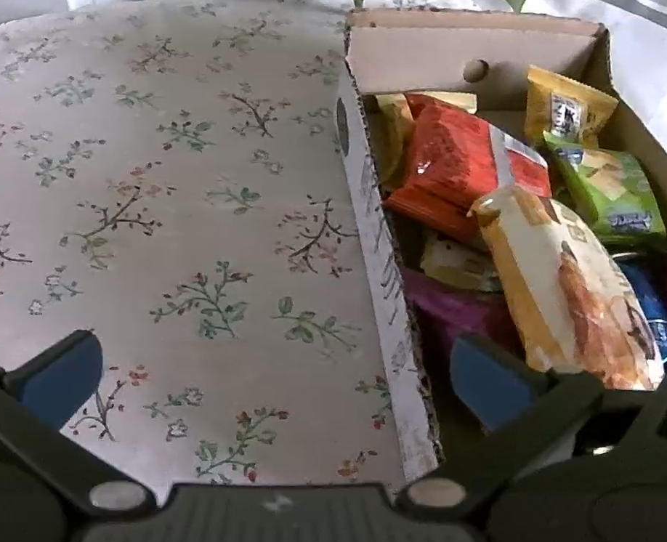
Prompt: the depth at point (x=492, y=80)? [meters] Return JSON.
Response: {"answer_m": 0.342}

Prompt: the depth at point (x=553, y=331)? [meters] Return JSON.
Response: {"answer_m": 0.179}

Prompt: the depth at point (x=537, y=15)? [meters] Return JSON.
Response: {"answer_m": 0.305}

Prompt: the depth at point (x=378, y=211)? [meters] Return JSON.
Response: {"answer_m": 0.251}

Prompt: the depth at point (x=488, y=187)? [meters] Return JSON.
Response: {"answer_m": 0.241}

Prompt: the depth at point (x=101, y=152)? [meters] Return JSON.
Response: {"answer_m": 0.325}

